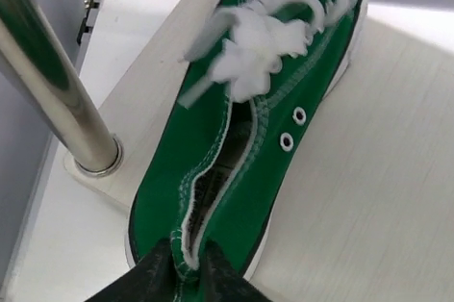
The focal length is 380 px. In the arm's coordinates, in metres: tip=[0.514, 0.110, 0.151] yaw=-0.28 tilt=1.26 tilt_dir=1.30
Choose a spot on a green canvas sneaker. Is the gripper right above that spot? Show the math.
Green canvas sneaker: at (278, 41)
Where the gripper would land: (187, 246)
Error right in the image ≈ 0.041 m
Error up in the image ≈ 0.087 m
Image right, in the arm's axes = (cos(yaw), sin(yaw)) = (cos(-0.28), sin(-0.28)) = (0.961, -0.276)
Image up, in the arm's axes = (-sin(yaw), cos(yaw)) = (0.276, 0.961)
Move = error right × image right + error up × image up = 0.041 × (0.961, -0.276) + 0.087 × (0.276, 0.961) = (0.063, 0.072) m
Target = tip + move = (0.514, 0.110) + (0.063, 0.072) = (0.577, 0.182) m
Length of the move = √(0.063² + 0.072²) = 0.096 m
Lined up (within 0.02 m)? 0.096 ≥ 0.02, so no
